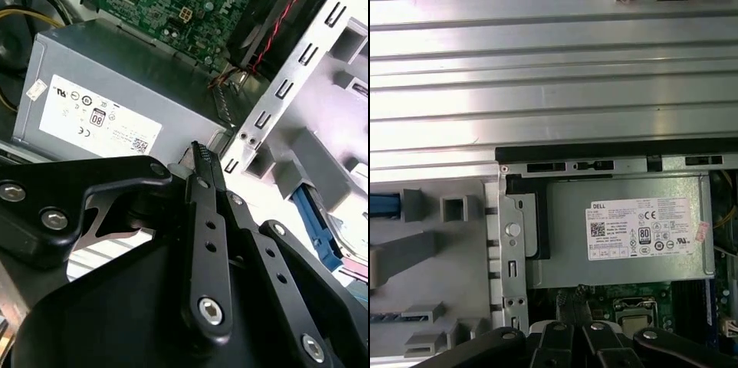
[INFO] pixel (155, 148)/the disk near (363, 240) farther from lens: the disk near (363, 240)
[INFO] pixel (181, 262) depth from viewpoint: 3.1 inches
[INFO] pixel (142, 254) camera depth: 3.3 inches
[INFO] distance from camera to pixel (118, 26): 12.2 inches
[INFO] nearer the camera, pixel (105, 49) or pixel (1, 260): pixel (1, 260)
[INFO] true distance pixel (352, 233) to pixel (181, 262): 11.6 inches
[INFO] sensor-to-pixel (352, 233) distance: 12.4 inches
